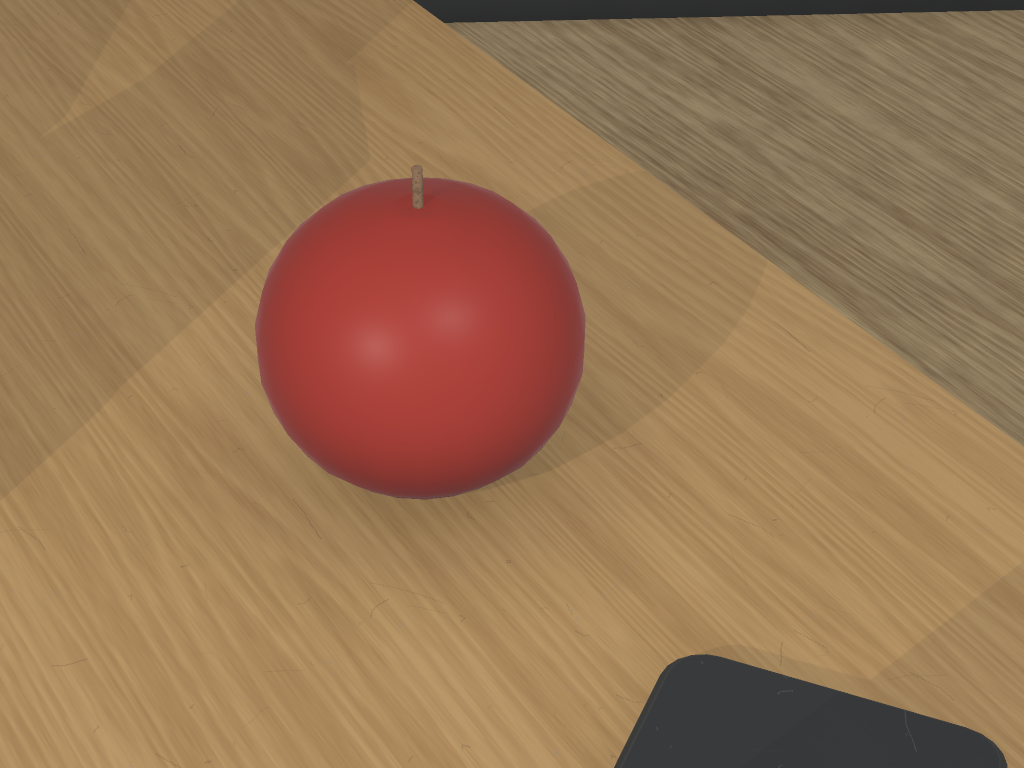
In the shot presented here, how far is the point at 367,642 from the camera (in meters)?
0.426

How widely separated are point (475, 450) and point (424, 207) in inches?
2.26

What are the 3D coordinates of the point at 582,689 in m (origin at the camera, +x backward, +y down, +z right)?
(-0.414, 0.067, 0.015)

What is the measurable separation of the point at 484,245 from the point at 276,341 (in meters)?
0.053

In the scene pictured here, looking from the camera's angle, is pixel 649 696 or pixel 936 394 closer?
pixel 649 696

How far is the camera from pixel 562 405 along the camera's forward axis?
0.446 meters

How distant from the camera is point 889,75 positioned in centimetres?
272.2

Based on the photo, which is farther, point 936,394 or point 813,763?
point 936,394

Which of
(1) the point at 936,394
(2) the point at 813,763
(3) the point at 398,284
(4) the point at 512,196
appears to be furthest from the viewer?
(4) the point at 512,196

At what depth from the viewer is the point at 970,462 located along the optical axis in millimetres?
480

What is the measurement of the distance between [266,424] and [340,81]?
0.641 feet

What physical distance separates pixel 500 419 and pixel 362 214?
0.188ft

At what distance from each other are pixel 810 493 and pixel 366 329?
0.406 feet

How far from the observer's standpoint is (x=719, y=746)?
15.34 inches

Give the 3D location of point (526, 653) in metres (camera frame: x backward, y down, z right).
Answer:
(-0.423, 0.060, 0.003)

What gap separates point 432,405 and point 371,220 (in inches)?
1.82

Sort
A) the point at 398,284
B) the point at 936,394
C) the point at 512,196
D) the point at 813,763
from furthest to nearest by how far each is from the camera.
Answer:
1. the point at 512,196
2. the point at 936,394
3. the point at 398,284
4. the point at 813,763

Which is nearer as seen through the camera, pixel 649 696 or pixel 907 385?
pixel 649 696

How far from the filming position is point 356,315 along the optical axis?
42.2cm

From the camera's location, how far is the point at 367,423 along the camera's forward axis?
427mm

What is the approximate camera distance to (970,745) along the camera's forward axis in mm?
390

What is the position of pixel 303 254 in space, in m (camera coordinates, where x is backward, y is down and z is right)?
(-0.436, -0.030, -0.048)

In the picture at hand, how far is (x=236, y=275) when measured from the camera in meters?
0.549
